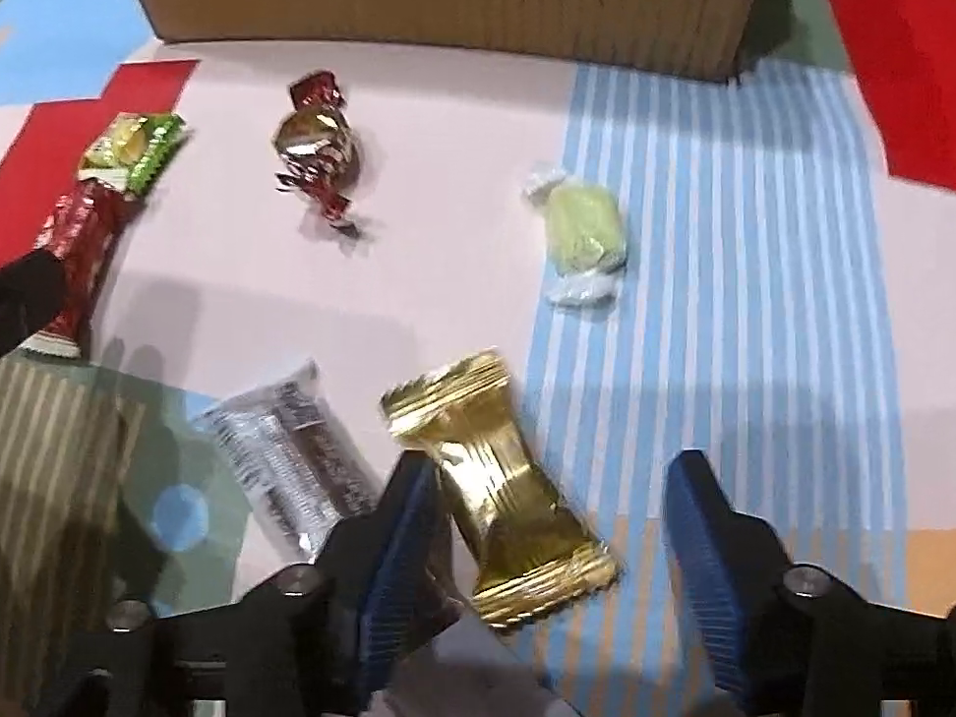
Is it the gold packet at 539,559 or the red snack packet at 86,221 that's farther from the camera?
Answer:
The red snack packet.
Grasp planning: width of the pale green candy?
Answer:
0.8 in.
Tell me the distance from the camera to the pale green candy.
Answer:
6.1 in.
